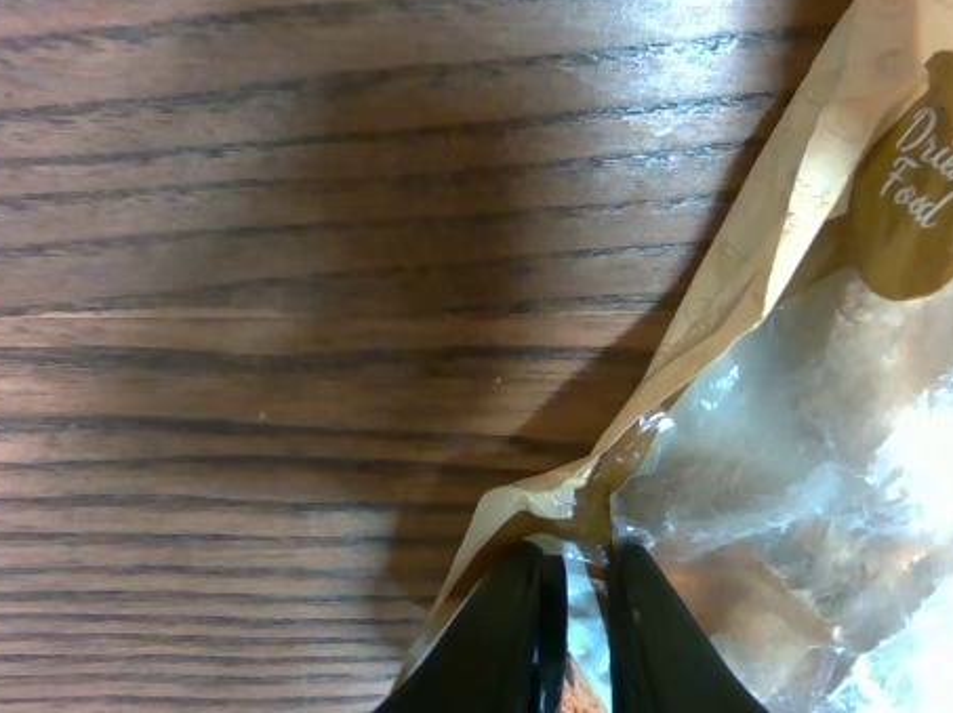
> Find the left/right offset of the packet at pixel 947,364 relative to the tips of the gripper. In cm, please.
The left/right displacement of the packet at pixel 947,364 relative to the tool tip is 5.1 centimetres right.
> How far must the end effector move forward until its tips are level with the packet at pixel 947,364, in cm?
Measured along the approach axis, the fingertips are short of the packet at pixel 947,364 by 1.0 centimetres.
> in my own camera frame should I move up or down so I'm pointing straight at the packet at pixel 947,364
From the wrist cam's viewpoint, getting the tool on the packet at pixel 947,364 means going up.
